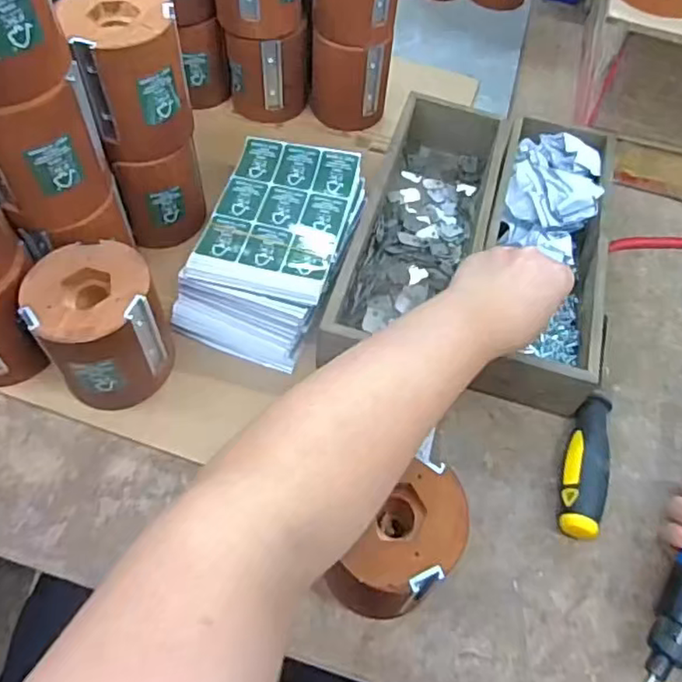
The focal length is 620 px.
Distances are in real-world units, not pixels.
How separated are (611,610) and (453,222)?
0.319 m

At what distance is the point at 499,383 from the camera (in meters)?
0.460

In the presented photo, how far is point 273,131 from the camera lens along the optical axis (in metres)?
0.622

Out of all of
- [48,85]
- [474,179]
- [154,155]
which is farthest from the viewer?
[474,179]

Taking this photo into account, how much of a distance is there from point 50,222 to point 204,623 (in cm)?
29.9

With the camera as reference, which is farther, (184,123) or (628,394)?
(628,394)

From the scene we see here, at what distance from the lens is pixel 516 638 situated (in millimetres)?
426

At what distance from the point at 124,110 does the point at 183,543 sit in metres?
0.315

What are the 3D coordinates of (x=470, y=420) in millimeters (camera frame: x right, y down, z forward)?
(102, 57, 493)

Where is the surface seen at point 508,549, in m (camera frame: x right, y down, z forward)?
(0.117, 0.138, 0.448)

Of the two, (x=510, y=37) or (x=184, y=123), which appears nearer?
(x=184, y=123)

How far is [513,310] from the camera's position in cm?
36.8

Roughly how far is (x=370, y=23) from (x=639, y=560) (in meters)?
0.478

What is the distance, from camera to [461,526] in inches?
14.10

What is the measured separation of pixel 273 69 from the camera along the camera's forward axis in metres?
0.572

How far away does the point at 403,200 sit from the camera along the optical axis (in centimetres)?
56.9

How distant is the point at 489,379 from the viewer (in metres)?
0.463

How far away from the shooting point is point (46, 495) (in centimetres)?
45.2

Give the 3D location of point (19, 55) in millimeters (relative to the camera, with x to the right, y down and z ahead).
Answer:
(-175, -158, 330)

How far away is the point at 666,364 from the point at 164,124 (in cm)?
44.9

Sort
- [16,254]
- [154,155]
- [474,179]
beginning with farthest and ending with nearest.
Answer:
[474,179], [154,155], [16,254]

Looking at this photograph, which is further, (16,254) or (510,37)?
(510,37)

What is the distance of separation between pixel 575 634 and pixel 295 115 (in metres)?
0.508
